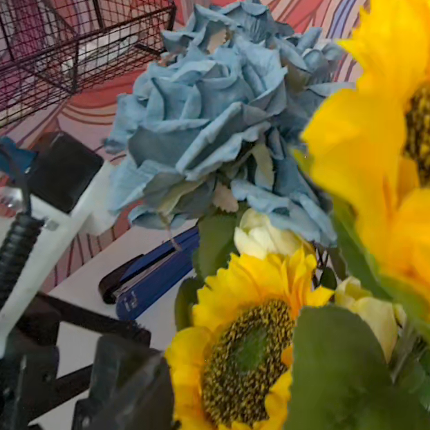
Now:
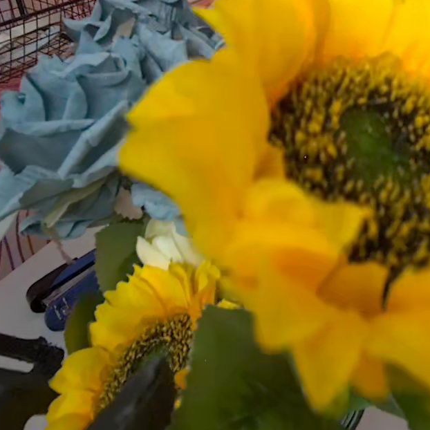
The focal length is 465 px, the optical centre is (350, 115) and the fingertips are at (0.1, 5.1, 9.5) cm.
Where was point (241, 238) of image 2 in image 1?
[397, 237]
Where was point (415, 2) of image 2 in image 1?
out of view
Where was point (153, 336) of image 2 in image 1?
[251, 318]
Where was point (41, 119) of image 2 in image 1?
[160, 118]
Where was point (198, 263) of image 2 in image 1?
[291, 254]
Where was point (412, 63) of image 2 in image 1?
out of view
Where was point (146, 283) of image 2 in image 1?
[244, 270]
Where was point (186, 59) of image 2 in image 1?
[279, 66]
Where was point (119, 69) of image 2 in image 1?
[225, 75]
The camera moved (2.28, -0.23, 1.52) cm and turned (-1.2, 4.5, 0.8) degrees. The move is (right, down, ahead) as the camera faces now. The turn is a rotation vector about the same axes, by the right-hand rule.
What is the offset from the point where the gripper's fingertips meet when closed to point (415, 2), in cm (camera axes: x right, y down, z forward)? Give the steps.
Same point in image 1: out of view, so can't triangulate
Depth ≈ 11.7 cm
Right of the camera = (x - centre x) × depth / focal length = (415 - 350) × 11.7 / 465 = 1.6 cm
Down from the camera = (y - centre y) × depth / focal length = (2 - 115) × 11.7 / 465 = -2.8 cm
Offset = (right, down, depth) - fingertips = (1.6, -2.8, 11.7) - (0.1, 5.1, 9.5) = (1.5, -7.9, 2.2) cm
Is that point where the fingertips would close? no
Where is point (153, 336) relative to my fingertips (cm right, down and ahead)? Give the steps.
Same point in image 1: (251, 318)
Lens distortion: small
With the camera's turn undone = (251, 318) rotated by (1.2, -4.5, -0.8) degrees = (216, 312)
Shift in x = 216 - 153 = 63 px
Pixels from centre = 216 - 350 = -134 px
Depth = (focal length × move right - pixels from centre × move ahead) / shift = (465 × 2.28 - (-134) × 1.52) / 63 = (1060.2 - (-203.68)) / 63 = 1263.88 / 63 = 20.1 cm
Right of the camera ≈ -8.4 cm
Down from the camera ≈ 8.9 cm
Offset = (right, down, depth) - fingertips = (-8.4, 8.9, 20.1) - (0.1, 5.1, 9.5) = (-8.5, 3.8, 10.6) cm
Is that point where the fingertips would close? no
